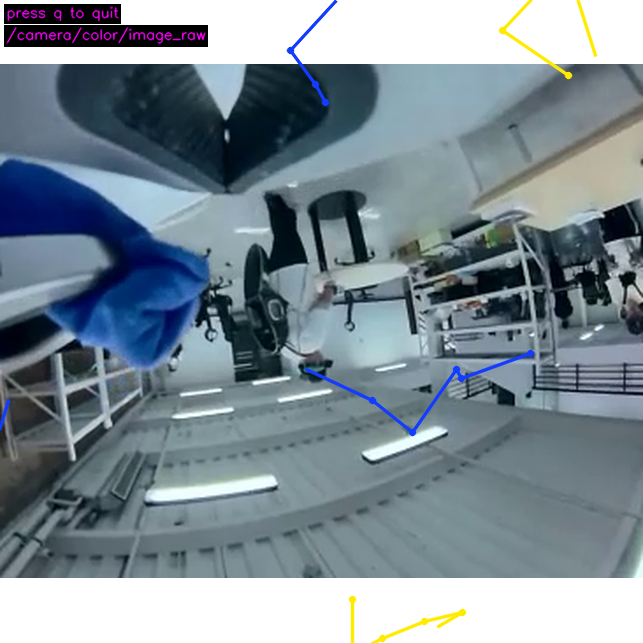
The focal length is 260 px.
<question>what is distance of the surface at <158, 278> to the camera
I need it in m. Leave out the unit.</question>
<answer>0.10</answer>
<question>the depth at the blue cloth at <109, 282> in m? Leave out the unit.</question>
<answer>0.09</answer>
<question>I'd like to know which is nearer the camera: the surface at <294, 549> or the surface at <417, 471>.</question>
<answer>surface at <294, 549></answer>
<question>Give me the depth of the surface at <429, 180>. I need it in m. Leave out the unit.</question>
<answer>2.27</answer>
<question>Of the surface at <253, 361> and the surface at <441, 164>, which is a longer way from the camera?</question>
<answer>surface at <253, 361></answer>
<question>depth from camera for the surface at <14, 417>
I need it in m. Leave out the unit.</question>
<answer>1.16</answer>
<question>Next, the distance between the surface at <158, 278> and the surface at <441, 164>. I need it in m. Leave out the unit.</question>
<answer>2.57</answer>
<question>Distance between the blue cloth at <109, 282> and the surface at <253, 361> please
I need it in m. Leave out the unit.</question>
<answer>5.30</answer>
